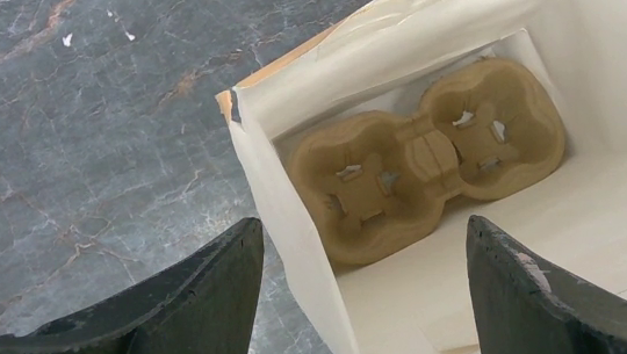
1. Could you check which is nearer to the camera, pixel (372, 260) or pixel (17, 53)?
Of pixel (372, 260) and pixel (17, 53), the camera is closer to pixel (372, 260).
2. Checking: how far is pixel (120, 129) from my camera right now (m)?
From where the picture was taken, pixel (120, 129) is about 0.415 metres away.
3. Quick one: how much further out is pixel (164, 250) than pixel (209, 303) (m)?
Behind pixel (209, 303), at a greater camera distance, sits pixel (164, 250), by 0.311 metres.
